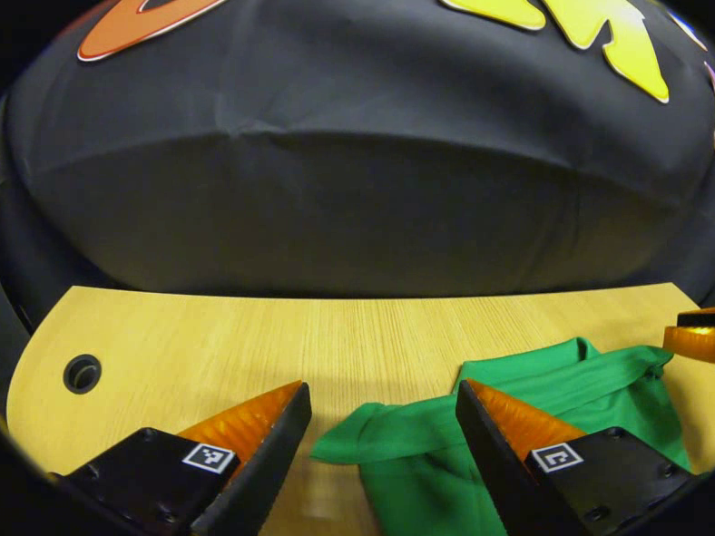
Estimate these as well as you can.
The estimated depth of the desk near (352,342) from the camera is nine inches.
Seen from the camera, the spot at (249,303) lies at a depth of ten inches.
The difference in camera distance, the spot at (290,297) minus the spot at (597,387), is five inches.
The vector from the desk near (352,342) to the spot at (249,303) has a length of four inches.
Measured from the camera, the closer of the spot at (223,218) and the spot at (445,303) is the spot at (223,218).
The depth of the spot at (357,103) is seven inches.
